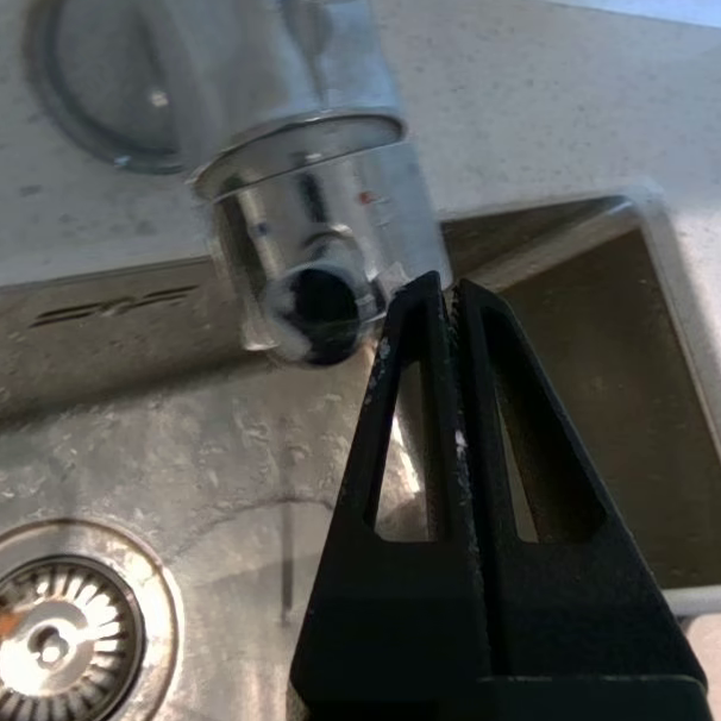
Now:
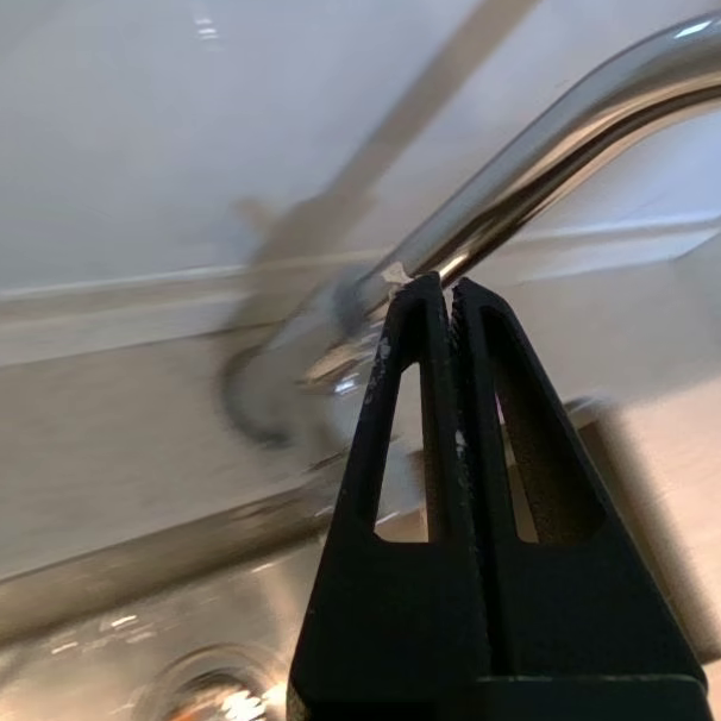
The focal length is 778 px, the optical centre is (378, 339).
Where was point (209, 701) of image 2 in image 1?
[44, 597]
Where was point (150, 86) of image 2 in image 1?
out of view
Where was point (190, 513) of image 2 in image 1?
out of view
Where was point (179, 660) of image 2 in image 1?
out of view
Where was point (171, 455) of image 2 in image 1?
out of view
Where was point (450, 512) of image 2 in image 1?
on the gripper
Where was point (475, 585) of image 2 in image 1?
on the gripper
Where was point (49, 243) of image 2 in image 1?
out of view
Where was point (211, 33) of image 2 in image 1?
out of view
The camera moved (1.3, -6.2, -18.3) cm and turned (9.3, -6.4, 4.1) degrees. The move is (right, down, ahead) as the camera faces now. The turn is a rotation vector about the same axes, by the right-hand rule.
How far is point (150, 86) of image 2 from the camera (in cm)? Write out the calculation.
In image 1: out of view, so can't triangulate
Estimated depth ≈ 24.3 cm
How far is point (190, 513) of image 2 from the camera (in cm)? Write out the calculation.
In image 1: out of view, so can't triangulate
Estimated depth ≈ 36.5 cm
